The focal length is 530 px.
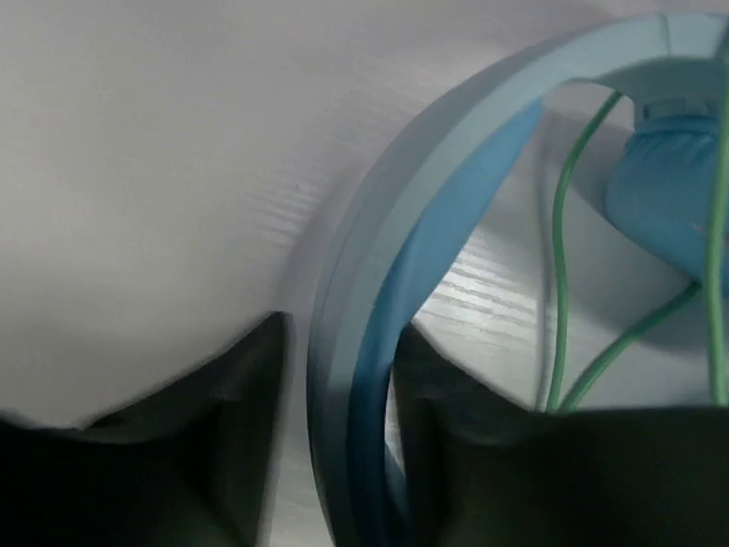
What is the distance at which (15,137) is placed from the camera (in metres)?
0.146

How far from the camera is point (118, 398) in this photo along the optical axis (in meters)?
0.150

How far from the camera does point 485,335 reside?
180 mm

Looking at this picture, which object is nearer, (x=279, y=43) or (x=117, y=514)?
(x=117, y=514)

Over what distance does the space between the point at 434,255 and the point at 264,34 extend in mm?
97

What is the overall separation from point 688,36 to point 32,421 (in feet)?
0.608

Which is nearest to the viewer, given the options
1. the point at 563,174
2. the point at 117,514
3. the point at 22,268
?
the point at 117,514

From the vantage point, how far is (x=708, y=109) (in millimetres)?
130

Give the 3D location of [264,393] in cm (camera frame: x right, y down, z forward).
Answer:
(-2.3, 2.7, 11.8)

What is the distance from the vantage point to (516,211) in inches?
7.30

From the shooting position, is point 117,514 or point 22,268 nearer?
point 117,514

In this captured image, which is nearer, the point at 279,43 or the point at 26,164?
the point at 26,164

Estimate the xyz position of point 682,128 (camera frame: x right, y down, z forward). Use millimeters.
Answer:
(83, -38, 136)

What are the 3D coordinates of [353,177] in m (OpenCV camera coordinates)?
(-0.004, -0.031, 0.171)

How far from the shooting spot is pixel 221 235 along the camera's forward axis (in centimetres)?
15.9

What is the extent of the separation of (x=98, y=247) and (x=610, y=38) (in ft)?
0.460

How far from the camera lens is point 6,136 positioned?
0.145m

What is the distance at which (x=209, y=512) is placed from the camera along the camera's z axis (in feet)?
0.252

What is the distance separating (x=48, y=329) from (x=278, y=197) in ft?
0.249

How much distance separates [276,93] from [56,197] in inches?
2.86

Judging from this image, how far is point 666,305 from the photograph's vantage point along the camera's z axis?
19.8 cm

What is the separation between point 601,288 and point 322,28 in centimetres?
13.4

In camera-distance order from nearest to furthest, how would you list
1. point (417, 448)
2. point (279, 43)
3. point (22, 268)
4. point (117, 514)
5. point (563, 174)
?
point (117, 514)
point (417, 448)
point (22, 268)
point (279, 43)
point (563, 174)
